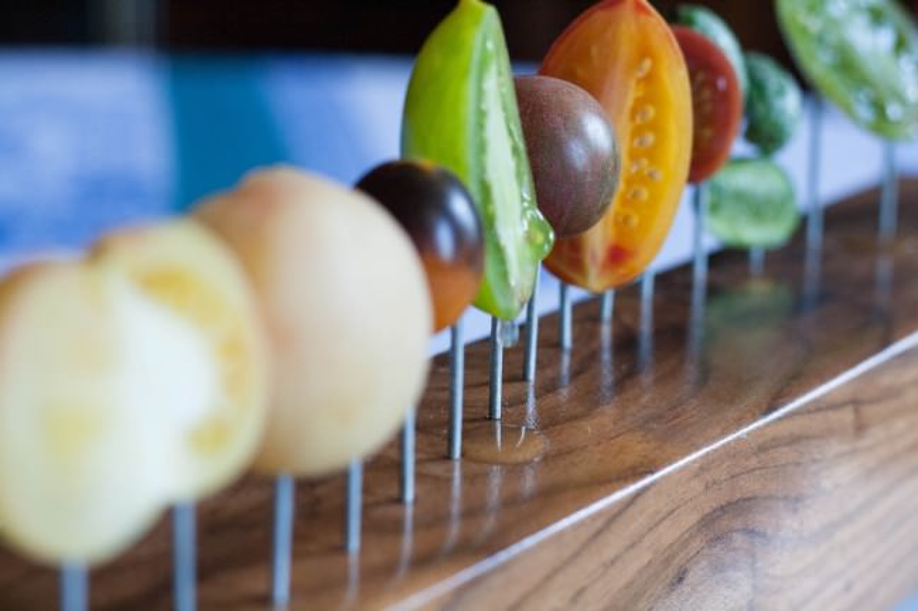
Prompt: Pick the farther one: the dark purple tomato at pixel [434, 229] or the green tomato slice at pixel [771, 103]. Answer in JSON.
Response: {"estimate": "green tomato slice"}

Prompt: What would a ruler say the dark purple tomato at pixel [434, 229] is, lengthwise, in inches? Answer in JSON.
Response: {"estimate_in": 1.0}

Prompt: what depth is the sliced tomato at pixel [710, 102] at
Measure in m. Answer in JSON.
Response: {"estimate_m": 0.466}

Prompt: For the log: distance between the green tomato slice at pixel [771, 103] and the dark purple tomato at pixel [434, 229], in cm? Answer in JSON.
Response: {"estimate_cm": 19.2}

